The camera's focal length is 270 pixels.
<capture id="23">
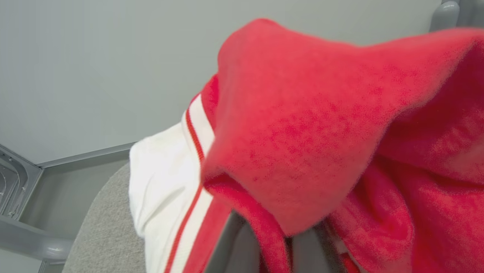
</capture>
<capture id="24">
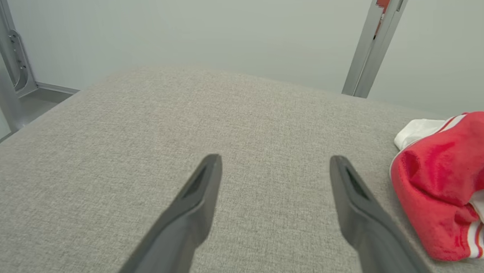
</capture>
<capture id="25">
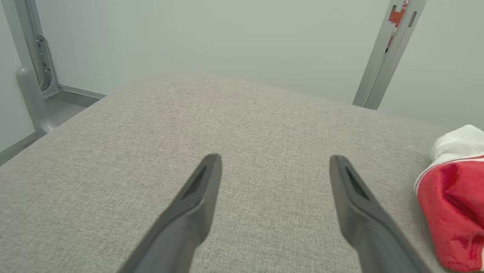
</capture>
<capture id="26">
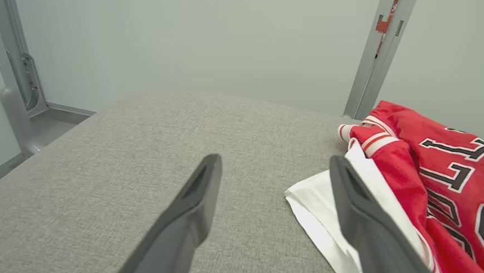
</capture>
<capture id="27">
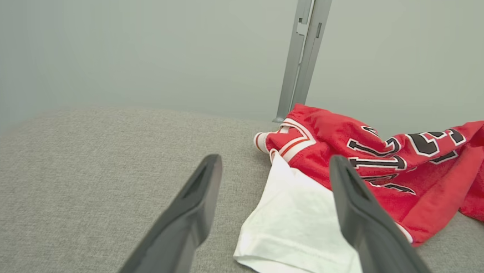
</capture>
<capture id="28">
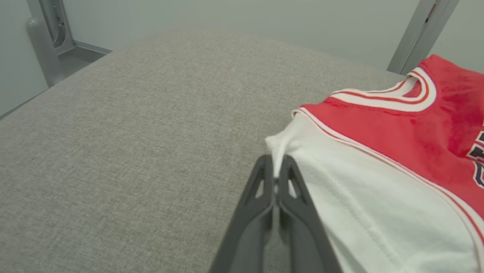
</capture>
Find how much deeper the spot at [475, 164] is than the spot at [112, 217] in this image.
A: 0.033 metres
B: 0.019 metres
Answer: A
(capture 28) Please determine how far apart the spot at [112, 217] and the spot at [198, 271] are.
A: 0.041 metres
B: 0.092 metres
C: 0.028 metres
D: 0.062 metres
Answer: D
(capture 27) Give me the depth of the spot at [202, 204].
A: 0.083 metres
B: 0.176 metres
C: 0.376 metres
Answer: A
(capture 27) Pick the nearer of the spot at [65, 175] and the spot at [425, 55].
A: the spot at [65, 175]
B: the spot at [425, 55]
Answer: A
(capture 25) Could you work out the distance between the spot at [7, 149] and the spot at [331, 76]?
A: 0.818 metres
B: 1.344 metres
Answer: A
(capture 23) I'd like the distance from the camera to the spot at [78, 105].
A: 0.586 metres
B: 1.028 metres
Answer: A
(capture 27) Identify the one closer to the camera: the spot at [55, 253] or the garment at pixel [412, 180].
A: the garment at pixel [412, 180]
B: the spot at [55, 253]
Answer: B
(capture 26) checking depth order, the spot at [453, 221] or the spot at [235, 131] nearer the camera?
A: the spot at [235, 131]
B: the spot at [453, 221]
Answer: B
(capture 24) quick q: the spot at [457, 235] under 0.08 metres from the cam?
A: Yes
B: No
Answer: B
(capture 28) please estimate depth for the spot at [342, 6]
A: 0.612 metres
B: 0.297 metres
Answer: A
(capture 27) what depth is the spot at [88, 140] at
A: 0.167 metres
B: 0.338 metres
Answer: B
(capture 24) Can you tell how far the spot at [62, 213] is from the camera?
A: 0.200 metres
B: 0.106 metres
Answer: A
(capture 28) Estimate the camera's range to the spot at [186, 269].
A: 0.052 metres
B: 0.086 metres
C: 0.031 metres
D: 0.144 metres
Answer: D
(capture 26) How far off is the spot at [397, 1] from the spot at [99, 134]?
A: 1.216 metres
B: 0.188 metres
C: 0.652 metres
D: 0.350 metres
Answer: C
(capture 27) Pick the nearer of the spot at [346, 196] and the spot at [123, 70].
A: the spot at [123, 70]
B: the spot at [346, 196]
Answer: B
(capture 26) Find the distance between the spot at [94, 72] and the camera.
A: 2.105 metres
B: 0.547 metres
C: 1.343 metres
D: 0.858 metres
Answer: D
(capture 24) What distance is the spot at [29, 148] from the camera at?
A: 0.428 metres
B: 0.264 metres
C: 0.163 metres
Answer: B
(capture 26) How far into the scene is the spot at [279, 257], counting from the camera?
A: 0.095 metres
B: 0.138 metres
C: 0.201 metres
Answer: C
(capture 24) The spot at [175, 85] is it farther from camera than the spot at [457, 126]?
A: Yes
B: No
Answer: A
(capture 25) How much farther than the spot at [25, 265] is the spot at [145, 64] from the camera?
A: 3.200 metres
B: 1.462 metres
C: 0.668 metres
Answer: C
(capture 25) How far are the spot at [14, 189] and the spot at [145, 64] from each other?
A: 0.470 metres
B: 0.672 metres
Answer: B
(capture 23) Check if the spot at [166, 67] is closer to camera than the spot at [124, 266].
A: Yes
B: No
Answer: B
